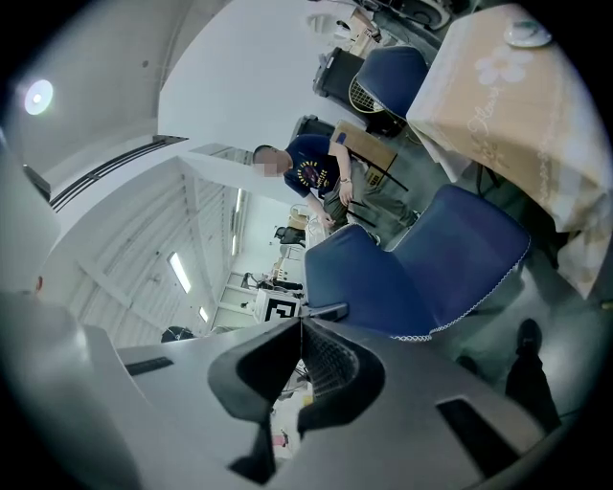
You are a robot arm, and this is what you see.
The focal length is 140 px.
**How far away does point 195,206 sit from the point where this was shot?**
roughly 221.1 cm

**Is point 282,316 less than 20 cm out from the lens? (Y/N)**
N

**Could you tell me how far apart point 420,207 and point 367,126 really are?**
roughly 151.7 cm

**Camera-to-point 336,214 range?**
roughly 112.1 cm

